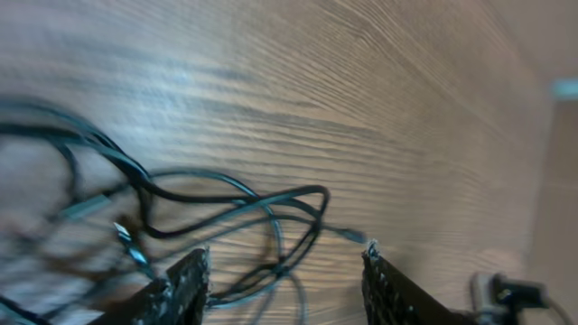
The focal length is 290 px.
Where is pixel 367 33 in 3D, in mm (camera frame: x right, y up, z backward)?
(78, 131, -296)

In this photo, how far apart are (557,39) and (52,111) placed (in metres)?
0.708

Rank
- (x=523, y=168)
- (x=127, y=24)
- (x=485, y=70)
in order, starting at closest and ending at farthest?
(x=127, y=24) → (x=485, y=70) → (x=523, y=168)

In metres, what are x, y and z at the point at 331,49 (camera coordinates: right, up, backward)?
(0.039, 0.106, -0.272)

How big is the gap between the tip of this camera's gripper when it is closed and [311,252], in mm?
195

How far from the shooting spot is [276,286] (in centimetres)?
26.2

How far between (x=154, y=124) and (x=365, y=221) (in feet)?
0.767

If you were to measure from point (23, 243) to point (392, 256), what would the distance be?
0.345m

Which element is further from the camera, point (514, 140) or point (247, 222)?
point (514, 140)

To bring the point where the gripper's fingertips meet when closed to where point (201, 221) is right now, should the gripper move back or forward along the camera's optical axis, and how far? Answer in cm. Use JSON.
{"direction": "forward", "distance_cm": 12.1}

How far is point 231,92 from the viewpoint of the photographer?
22.0 centimetres

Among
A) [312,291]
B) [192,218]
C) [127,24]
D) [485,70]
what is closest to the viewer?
[127,24]

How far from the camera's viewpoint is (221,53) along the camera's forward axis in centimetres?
21.2

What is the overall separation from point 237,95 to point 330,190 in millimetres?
129

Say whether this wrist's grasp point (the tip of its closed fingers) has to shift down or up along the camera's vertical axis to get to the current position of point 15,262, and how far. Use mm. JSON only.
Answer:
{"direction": "down", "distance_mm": 20}

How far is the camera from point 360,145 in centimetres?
30.7

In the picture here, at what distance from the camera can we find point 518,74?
21.00 inches

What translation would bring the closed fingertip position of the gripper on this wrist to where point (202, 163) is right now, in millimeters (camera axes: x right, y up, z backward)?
(-62, 33, -117)

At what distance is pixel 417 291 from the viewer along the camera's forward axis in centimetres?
6.7

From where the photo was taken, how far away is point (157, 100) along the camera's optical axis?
191 millimetres

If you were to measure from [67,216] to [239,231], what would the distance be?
114mm

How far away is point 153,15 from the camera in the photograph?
0.606ft

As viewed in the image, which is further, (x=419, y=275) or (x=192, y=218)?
(x=419, y=275)

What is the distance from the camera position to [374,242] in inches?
13.22

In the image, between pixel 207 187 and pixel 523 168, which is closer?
pixel 207 187

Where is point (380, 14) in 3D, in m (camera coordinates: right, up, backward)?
(0.095, 0.156, -0.306)

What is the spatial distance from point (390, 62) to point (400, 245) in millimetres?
220
